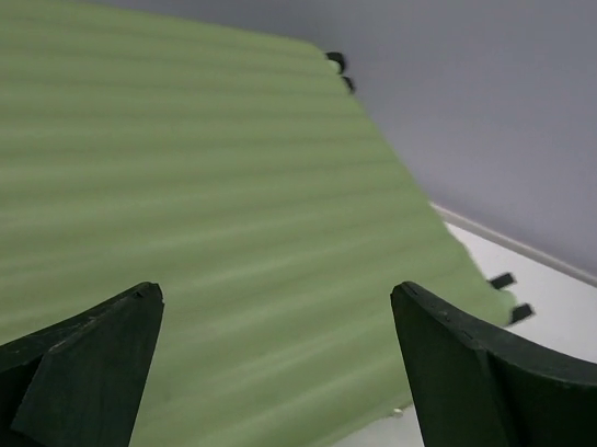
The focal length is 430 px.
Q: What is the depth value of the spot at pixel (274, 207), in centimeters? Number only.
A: 31.5
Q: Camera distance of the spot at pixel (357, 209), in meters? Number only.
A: 0.355
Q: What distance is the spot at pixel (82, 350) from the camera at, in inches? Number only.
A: 3.8
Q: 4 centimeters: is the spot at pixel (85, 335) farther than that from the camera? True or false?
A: True
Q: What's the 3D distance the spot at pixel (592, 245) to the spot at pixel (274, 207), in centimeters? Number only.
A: 71.0
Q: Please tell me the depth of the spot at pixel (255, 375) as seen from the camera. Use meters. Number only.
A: 0.236
